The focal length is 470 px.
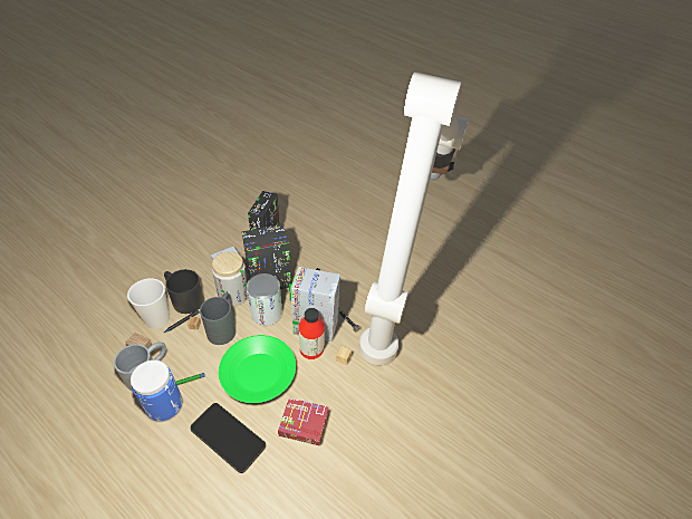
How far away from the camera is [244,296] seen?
115.1 centimetres

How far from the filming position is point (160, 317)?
1076 millimetres

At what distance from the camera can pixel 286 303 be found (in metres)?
1.170

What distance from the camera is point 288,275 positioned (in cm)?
116.7

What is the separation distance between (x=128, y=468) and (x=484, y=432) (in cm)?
69.5

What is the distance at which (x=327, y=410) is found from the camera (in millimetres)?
961

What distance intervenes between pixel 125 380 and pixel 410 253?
620 millimetres

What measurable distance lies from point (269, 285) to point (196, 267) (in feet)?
0.901

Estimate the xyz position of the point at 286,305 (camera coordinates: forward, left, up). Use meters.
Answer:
(1.166, 0.146, -0.113)

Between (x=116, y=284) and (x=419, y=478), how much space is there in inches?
33.02

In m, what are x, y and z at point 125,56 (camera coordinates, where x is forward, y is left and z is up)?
(1.988, 0.918, 0.846)

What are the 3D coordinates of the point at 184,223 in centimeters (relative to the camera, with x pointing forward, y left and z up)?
(133.9, 45.2, 10.0)

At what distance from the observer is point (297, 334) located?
3.626 ft

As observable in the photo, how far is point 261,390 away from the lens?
1009 mm

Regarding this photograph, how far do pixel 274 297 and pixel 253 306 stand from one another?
2.15 inches

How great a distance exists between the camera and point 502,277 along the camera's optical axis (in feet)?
4.144

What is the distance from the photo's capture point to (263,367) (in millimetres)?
1044

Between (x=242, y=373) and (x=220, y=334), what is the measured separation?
0.099 meters
